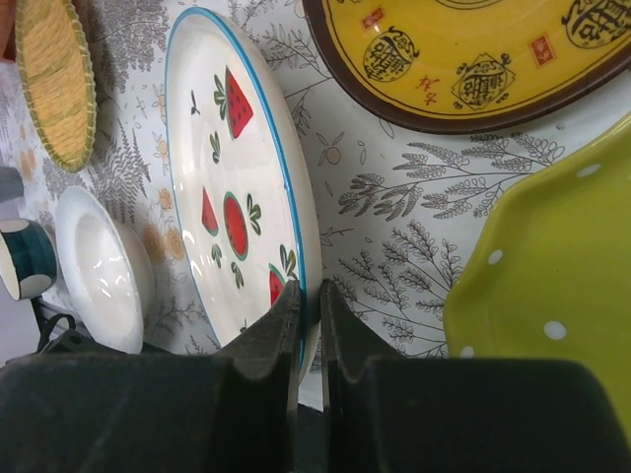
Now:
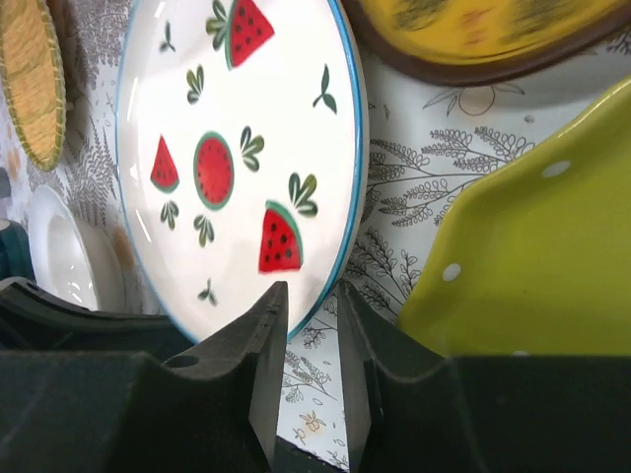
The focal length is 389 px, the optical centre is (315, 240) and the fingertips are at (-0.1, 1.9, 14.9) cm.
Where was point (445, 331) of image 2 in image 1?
[487, 305]
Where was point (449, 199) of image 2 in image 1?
[487, 194]
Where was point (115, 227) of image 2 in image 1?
[146, 224]
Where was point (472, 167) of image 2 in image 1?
[509, 166]
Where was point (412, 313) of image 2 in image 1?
[461, 291]
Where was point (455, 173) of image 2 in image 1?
[492, 172]
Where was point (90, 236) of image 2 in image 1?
[124, 235]
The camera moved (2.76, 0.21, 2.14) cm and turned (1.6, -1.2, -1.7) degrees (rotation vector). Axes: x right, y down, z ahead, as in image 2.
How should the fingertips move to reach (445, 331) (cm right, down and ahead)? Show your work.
Match in image 1: (487, 305)
Lens distortion: small
With the camera's turn undone = (487, 305) rotated by (-1.6, 1.2, 1.7) degrees = (496, 322)
Shift in x = 496 - 445 = 51 px
Pixels from centre = 496 - 315 = 181 px
Depth = (focal length * move right - pixels from centre * move ahead) / shift = (389 * 2.76 - 181 * 2.14) / 51 = (1073.64 - 387.34) / 51 = 686.3 / 51 = 13.5 cm
Right of the camera = (x - centre x) * depth / focal length = (445 - 315) * 13.5 / 389 = 4.5 cm
Down from the camera = (y - centre y) * depth / focal length = (331 - 240) * 13.5 / 389 = 3.2 cm
From the fingertips = (right, down, depth) - fingertips = (4.5, 3.2, 13.5) - (-0.1, 1.9, 14.9) = (4.6, 1.3, -1.4) cm
Between the fingers? maybe
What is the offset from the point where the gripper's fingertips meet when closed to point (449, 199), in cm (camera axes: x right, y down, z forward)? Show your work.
Match in image 1: (487, 194)
Lens distortion: small
With the camera's turn undone = (487, 194) rotated by (-1.6, 1.2, 1.7) degrees = (497, 210)
Shift in x = 497 - 449 = 48 px
Pixels from centre = 497 - 315 = 182 px
Depth = (focal length * move right - pixels from centre * move ahead) / shift = (389 * 2.76 - 182 * 2.14) / 48 = (1073.64 - 389.48) / 48 = 684.16 / 48 = 14.3 cm
Right of the camera = (x - centre x) * depth / focal length = (449 - 315) * 14.3 / 389 = 4.9 cm
Down from the camera = (y - centre y) * depth / focal length = (199 - 240) * 14.3 / 389 = -1.5 cm
From the fingertips = (right, down, depth) - fingertips = (4.9, -1.5, 14.3) - (-0.1, 1.9, 14.9) = (5.0, -3.4, -0.6) cm
Between the fingers? no
